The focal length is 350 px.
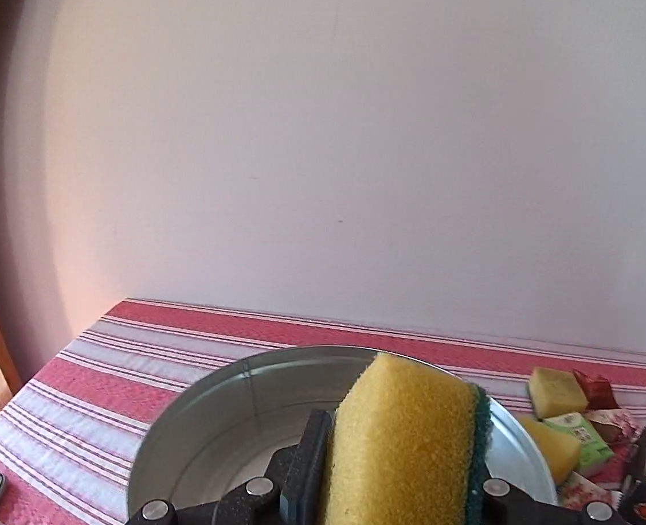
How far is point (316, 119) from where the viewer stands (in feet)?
1.345

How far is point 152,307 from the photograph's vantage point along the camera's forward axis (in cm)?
52.2

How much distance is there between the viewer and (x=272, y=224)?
0.466 metres

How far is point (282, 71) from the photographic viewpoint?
39.6cm

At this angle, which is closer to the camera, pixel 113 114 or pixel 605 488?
pixel 605 488

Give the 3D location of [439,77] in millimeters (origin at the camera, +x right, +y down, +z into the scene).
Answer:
(127, -226, 364)

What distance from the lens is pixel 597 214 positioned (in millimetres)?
367

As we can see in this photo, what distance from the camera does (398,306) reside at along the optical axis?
0.470m

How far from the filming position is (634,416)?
0.275 meters

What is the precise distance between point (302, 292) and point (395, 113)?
26.6 centimetres

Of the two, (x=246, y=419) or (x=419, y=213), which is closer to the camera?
(x=246, y=419)

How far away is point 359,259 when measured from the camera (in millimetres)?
459

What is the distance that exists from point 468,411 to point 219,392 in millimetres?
243

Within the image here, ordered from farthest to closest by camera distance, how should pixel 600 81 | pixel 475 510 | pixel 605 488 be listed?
pixel 600 81
pixel 605 488
pixel 475 510

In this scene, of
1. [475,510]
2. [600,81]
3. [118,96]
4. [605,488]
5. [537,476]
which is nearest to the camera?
[475,510]

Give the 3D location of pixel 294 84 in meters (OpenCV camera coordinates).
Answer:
(-0.041, -0.222, 0.400)

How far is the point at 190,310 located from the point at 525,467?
19.07 inches

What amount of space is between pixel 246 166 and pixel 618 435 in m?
0.544

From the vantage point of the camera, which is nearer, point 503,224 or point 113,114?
point 503,224

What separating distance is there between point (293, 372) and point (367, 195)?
23.3 cm

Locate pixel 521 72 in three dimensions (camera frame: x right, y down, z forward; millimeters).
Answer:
(224, -246, 337)

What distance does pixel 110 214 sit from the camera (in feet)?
1.669

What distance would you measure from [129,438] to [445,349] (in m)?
0.389
